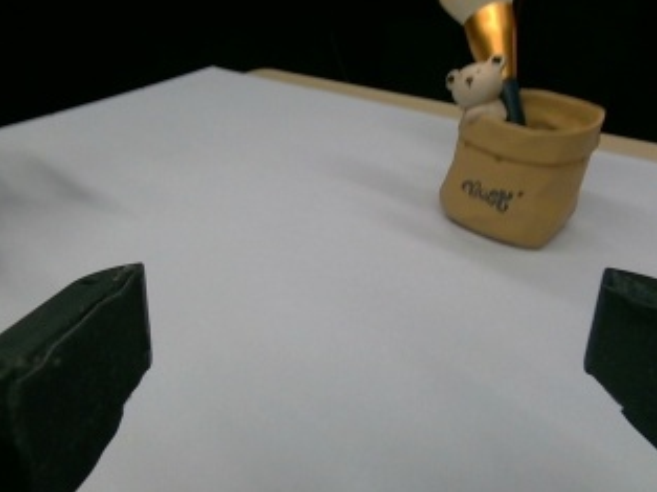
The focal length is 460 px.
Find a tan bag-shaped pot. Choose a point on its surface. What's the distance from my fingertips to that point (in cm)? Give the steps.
Where the fingertips would meet: pixel (357, 271), depth ≈ 11.2 cm
Tan bag-shaped pot: pixel (511, 185), depth ≈ 26.1 cm
Ahead = object depth - fingertip depth = 26.1 - 11.2 = 14.9 cm
Right of the fingertips ≈ 10.0 cm
Down from the fingertips ≈ -4.1 cm
Distance = √(ahead² + right² + down²) = √(14.9² + 10.0² + (-4.1)²) = 18.4 cm
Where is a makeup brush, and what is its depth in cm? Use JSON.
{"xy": [492, 40], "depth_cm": 27.7}
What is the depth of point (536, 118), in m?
0.294
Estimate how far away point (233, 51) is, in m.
1.190
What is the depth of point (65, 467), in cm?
6.2
